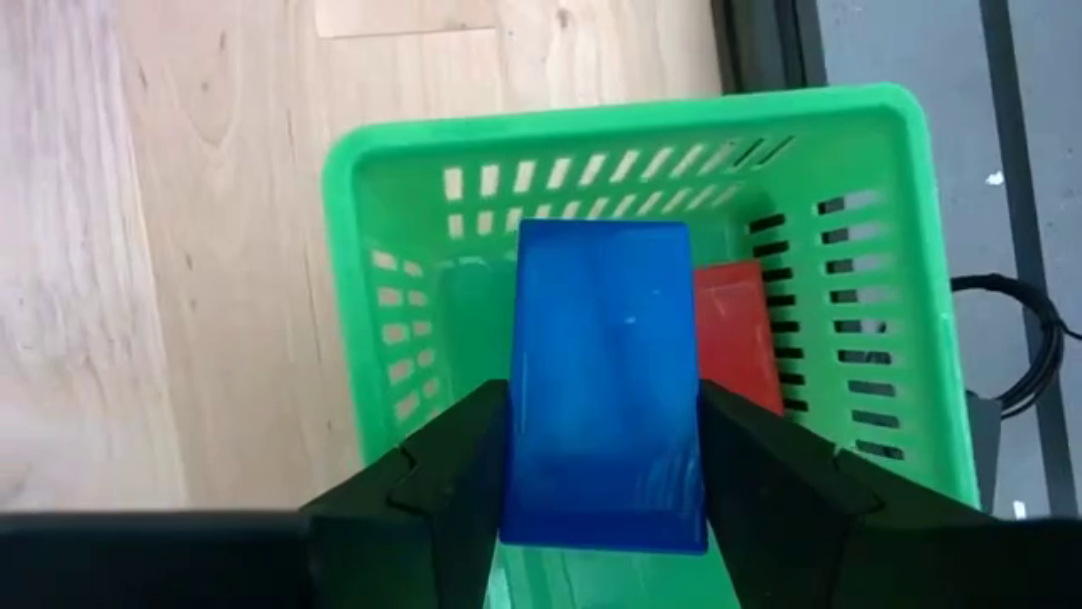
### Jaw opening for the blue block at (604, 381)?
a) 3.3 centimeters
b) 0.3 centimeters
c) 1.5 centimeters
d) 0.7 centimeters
a

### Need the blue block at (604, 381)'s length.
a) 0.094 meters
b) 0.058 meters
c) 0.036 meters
b

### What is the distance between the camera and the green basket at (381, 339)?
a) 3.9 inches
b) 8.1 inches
a

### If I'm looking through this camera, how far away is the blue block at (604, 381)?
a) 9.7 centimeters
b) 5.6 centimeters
a

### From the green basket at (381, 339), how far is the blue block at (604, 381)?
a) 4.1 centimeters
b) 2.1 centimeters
a

